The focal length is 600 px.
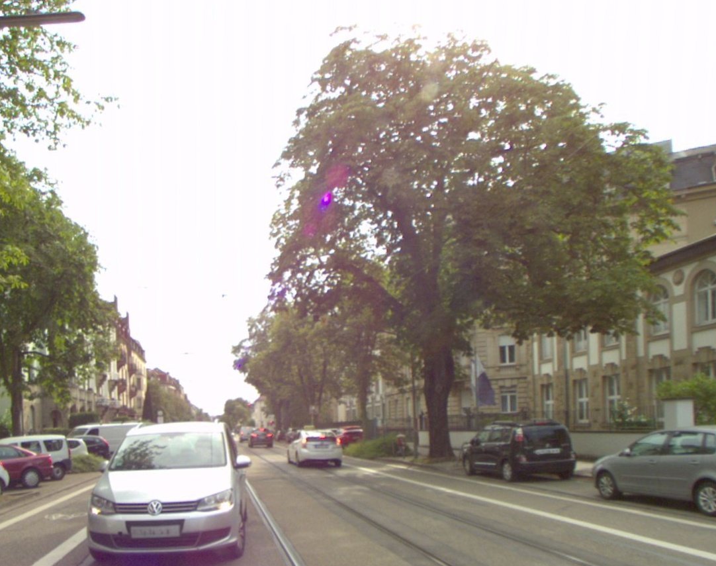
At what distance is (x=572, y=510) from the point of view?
39.9ft

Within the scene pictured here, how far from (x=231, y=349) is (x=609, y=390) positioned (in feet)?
150

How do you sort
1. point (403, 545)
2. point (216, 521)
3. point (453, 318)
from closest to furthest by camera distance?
point (216, 521), point (403, 545), point (453, 318)

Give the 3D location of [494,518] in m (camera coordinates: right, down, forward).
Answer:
(2.28, 4.01, 10.58)

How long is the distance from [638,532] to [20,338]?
694 inches

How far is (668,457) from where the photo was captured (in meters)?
11.7

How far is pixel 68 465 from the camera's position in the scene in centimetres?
1896

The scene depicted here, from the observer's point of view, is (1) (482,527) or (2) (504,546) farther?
(1) (482,527)

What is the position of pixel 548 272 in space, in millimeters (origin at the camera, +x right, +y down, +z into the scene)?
(5977, -100, 23181)

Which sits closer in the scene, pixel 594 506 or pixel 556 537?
pixel 556 537

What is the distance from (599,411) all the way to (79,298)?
25.5m

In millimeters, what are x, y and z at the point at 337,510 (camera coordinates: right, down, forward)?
(-391, 4404, 11550)

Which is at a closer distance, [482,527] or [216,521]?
[216,521]

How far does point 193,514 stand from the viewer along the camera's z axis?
5.83 meters

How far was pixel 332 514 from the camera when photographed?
428 inches

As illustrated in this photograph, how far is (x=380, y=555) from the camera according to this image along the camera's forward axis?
7.43 metres

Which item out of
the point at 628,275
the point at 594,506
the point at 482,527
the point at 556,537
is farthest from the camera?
the point at 628,275

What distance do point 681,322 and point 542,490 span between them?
1552 centimetres

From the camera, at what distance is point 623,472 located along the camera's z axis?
1278cm

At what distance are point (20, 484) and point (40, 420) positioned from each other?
2768cm

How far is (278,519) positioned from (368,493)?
453 centimetres

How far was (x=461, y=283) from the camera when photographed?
19.5m

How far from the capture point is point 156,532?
5.69m
